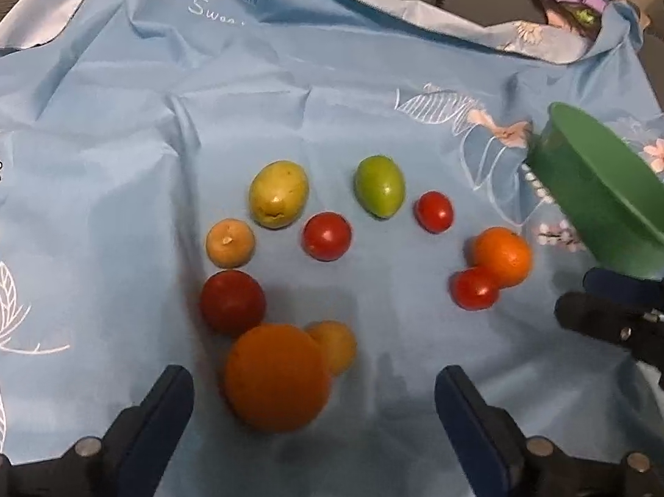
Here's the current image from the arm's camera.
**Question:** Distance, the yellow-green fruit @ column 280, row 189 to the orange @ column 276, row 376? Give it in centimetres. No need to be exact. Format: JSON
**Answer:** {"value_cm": 11}

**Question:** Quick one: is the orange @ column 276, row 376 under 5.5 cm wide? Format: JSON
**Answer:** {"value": true}

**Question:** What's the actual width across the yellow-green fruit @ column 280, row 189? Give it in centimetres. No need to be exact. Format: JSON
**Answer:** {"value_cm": 3}

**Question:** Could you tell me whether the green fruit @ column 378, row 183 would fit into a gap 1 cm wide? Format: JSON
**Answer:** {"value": false}

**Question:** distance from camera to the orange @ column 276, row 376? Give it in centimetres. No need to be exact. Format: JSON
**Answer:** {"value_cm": 14}

